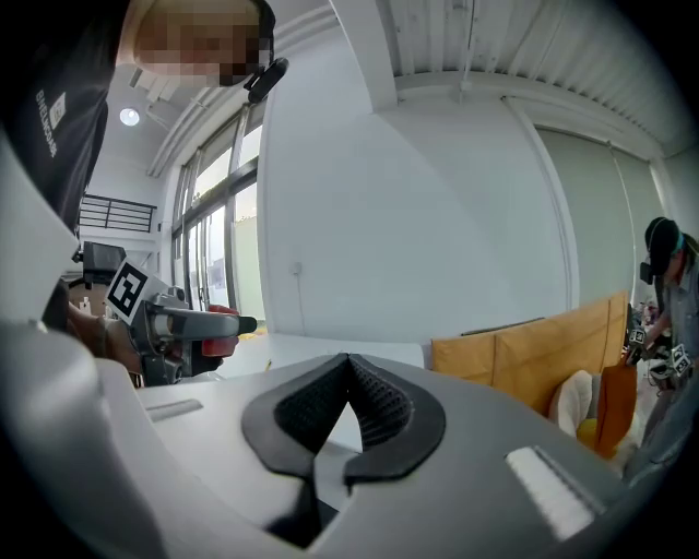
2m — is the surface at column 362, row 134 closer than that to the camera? Yes.
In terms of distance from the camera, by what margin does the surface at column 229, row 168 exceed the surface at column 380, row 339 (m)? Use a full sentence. Measured from the camera, the surface at column 229, row 168 sits behind the surface at column 380, row 339 by 0.79m.
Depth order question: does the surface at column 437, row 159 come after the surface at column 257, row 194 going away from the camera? No.
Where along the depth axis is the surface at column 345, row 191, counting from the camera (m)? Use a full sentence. The surface at column 345, row 191 appears at a camera distance of 1.06m.
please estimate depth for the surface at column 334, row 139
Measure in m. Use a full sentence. The camera sees the surface at column 334, row 139 at a depth of 1.07m.
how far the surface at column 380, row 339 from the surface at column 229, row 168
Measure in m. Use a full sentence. In the real scene, the surface at column 380, row 339 and the surface at column 229, row 168 are separated by 2.84m, point to point.
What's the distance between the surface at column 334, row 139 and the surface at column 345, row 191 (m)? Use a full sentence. Measured point to point, the surface at column 334, row 139 and the surface at column 345, row 191 are 0.50m apart.
